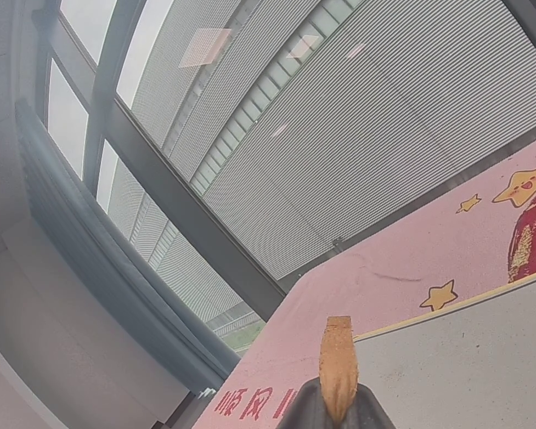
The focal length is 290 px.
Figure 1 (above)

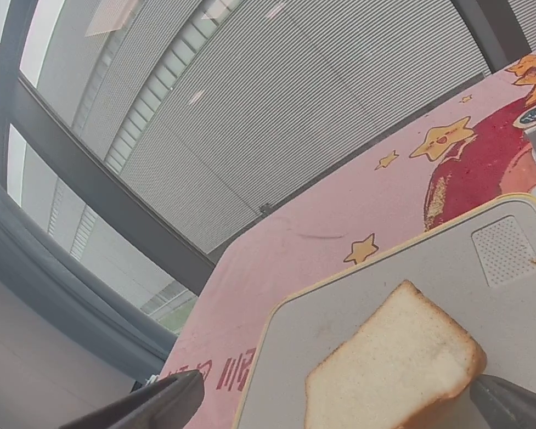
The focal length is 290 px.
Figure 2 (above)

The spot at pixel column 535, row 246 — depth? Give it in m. about 0.11 m
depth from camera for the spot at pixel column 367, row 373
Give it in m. about 0.11 m
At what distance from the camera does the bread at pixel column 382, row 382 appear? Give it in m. about 0.10 m
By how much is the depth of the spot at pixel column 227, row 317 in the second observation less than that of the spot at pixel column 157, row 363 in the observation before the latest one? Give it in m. 2.61 m
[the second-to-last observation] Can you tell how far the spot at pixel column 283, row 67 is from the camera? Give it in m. about 0.87 m
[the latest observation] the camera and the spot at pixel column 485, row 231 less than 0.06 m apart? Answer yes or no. no
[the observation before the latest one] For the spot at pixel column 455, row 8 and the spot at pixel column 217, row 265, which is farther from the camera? the spot at pixel column 217, row 265
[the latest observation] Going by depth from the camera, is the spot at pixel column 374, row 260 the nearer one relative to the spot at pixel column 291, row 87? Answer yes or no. yes
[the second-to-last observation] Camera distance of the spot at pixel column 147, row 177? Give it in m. about 1.35 m
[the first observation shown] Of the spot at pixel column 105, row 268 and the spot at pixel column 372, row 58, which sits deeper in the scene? the spot at pixel column 105, row 268
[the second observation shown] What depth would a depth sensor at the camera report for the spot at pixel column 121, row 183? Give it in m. about 1.31 m
